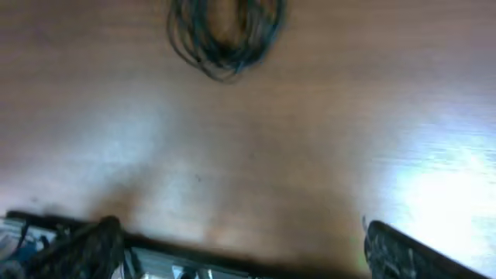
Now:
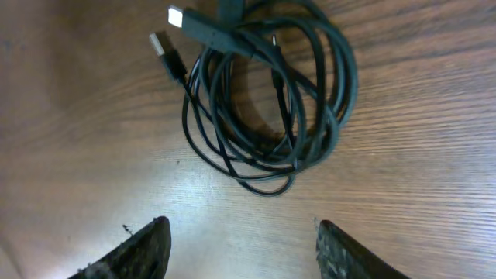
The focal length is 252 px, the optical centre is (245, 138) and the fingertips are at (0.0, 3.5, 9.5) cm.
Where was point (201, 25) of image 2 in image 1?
out of view
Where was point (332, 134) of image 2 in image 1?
[265, 47]
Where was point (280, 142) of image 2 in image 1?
[236, 52]
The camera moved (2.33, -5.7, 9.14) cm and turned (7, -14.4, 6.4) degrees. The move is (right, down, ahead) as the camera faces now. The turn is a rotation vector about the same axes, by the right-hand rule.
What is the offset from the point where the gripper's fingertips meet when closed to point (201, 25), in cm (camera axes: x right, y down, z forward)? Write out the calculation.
Same point in image 1: out of view, so can't triangulate
Depth ≈ 11.0 cm
Right of the camera = (x − centre x) × depth / focal length = (201 − 245) × 11.0 / 252 = -1.9 cm
Down from the camera = (y − centre y) × depth / focal length = (25 − 138) × 11.0 / 252 = -4.9 cm
From the fingertips = (right, down, depth) − fingertips = (-1.9, -4.9, 11.0) − (0.0, 3.5, 9.5) = (-1.9, -8.4, 1.5) cm
Is that point where the fingertips would close? no
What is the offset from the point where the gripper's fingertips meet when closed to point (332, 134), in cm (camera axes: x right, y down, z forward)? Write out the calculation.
Same point in image 1: (265, 47)
Lens distortion: small
Without the rotation = (265, 47) rotated by (-7, 14.4, -6.4) degrees = (320, 72)
Parallax in y = 72 − 134 = -62 px
Pixels from centre = 72 − 138 = -66 px
Depth = (focal length × move down − pixels from centre × move ahead) / parallax = (252 × (-5.7) − (-66) × 9.14) / (-62) = (-1436.4 − (-603.24)) / (-62) = -833.16 / (-62) = 13.4 cm
Right of the camera = (x − centre x) × depth / focal length = (332 − 245) × 13.4 / 252 = 4.6 cm
Down from the camera = (y − centre y) × depth / focal length = (134 − 138) × 13.4 / 252 = -0.2 cm
From the fingertips = (right, down, depth) − fingertips = (4.6, -0.2, 13.4) − (0.0, 3.5, 9.5) = (4.6, -3.7, 3.9) cm
Is that point where the fingertips would close? no
